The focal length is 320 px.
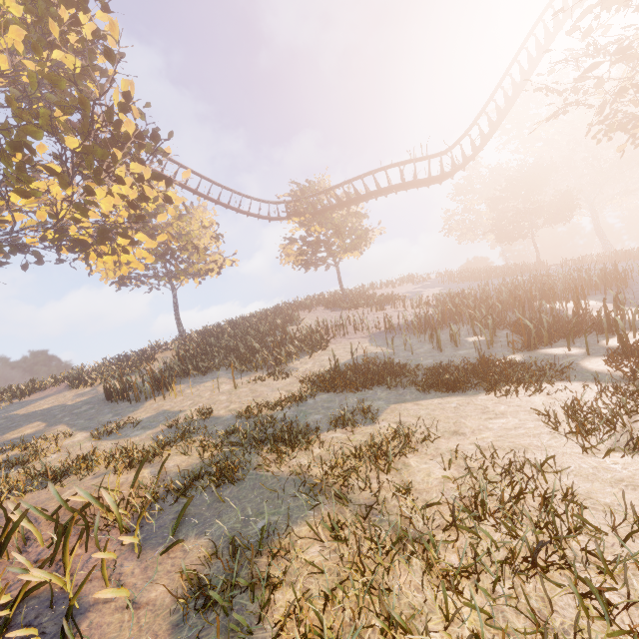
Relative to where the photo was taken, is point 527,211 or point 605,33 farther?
point 527,211

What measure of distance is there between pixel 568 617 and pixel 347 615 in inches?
72.6

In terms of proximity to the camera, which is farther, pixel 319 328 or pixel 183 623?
pixel 319 328

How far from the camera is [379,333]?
683 inches

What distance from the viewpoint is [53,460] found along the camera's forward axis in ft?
28.7

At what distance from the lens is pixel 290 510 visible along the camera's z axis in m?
4.75

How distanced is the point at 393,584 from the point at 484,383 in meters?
5.76

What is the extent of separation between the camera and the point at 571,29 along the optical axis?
8320 millimetres

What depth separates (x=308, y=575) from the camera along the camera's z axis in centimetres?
353

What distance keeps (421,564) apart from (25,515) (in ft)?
18.4

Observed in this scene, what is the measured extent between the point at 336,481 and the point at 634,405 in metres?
5.56

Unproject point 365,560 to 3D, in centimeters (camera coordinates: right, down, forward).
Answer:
(52, 270, 358)

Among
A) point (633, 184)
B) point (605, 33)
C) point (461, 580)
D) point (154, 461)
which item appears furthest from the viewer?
point (633, 184)

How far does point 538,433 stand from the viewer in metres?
5.53

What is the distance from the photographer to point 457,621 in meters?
2.75

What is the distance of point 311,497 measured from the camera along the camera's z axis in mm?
4824

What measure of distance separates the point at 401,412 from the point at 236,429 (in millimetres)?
4083

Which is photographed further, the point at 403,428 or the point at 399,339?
the point at 399,339

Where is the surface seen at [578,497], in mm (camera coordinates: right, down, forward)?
(3062, 2106, 3775)

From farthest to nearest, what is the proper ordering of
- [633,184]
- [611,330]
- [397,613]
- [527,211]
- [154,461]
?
[633,184] → [527,211] → [611,330] → [154,461] → [397,613]

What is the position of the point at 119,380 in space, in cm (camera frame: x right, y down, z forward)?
(-1007, 309, 1608)

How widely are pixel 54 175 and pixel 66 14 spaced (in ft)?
31.2

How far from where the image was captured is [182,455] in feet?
24.8
